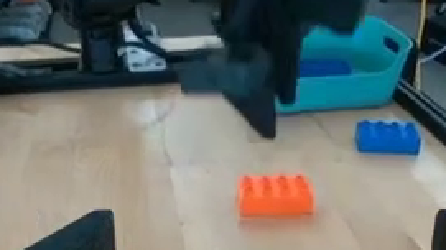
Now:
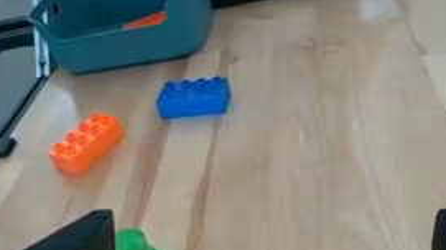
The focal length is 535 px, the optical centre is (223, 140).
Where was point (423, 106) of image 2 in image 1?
[162, 217]
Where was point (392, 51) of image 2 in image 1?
[144, 160]
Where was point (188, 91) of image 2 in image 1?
out of view
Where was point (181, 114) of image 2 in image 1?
out of view
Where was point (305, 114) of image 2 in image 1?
[50, 220]
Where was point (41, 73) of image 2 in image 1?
out of view
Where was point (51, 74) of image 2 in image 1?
out of view
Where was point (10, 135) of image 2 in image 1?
out of view
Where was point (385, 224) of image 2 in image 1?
out of view
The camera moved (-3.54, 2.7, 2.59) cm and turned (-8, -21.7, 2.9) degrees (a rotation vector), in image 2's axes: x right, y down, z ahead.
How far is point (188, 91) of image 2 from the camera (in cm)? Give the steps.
Match in image 1: out of view, so can't triangulate
Estimated depth ~ 48.1 cm
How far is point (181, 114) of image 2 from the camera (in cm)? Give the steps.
Match in image 1: out of view, so can't triangulate
Estimated depth ~ 48.3 cm
